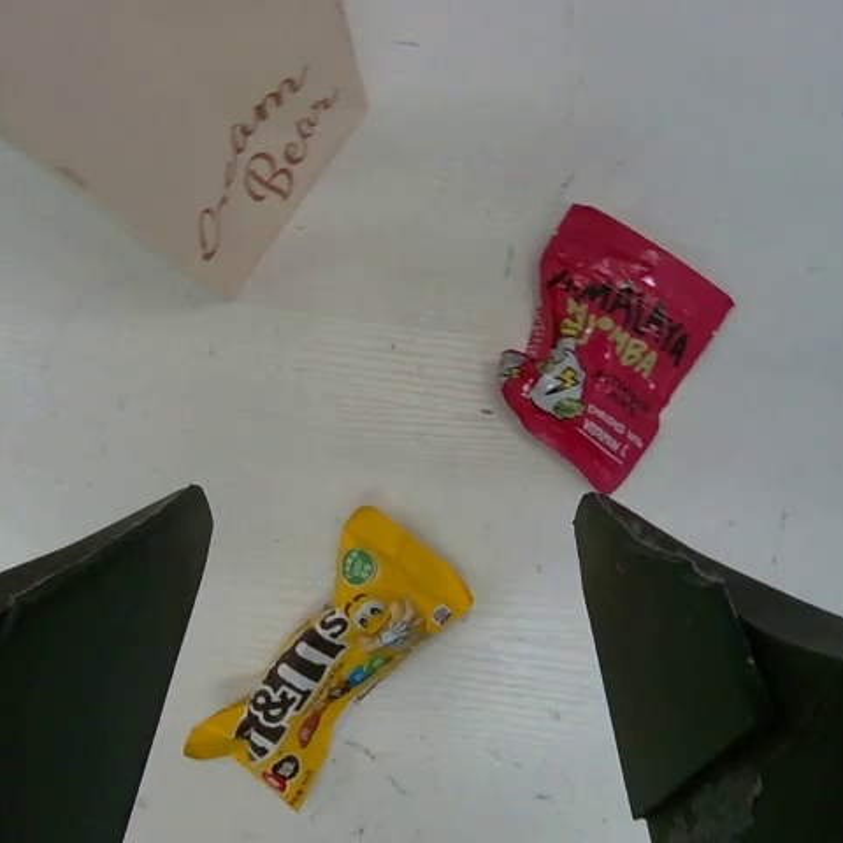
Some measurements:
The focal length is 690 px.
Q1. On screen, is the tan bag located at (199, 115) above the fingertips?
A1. yes

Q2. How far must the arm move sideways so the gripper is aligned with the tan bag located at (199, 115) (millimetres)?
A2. left by 63

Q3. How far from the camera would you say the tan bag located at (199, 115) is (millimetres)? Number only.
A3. 213

